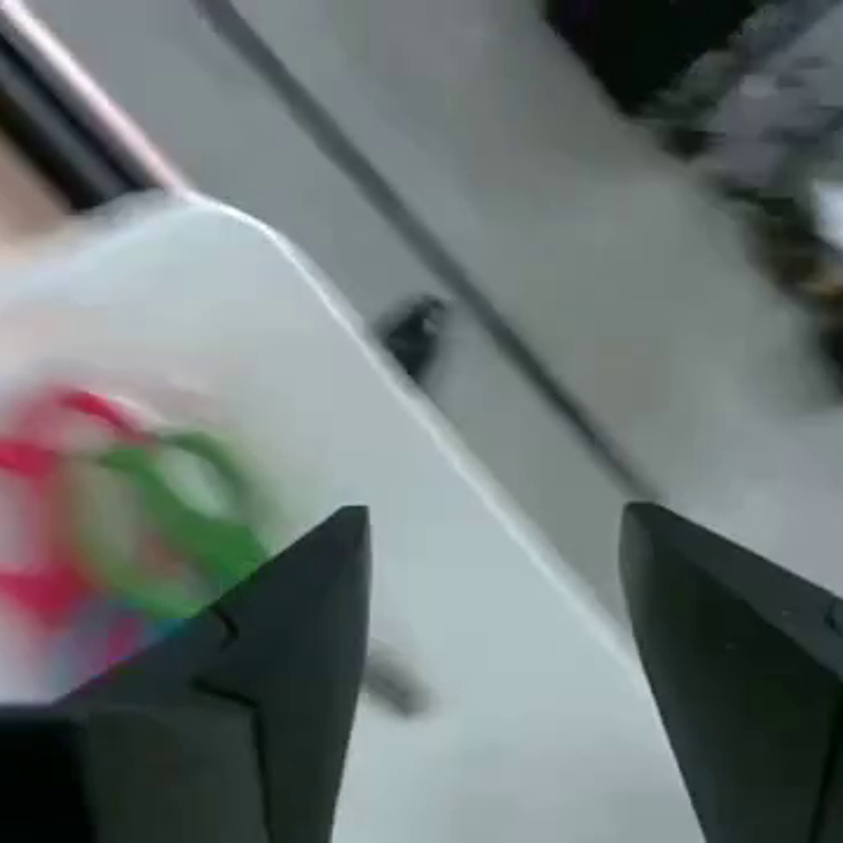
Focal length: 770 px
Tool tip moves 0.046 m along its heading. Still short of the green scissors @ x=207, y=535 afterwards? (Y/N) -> Y
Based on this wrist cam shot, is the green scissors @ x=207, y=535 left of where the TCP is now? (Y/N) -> Y
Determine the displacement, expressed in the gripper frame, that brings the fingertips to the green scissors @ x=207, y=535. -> left: 0.074 m; down: 0.046 m; forward: 0.086 m
